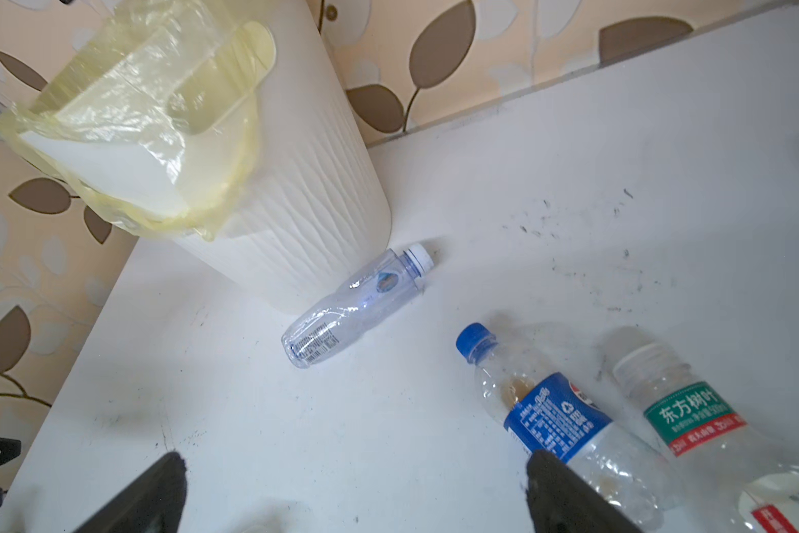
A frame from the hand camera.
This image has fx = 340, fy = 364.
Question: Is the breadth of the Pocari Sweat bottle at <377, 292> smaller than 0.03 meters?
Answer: nope

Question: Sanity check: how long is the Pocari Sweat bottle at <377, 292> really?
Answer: Roughly 0.181 meters at its longest.

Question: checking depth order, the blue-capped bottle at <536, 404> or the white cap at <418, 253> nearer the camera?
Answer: The blue-capped bottle is closer.

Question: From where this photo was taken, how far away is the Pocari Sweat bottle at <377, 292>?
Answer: About 0.360 meters.

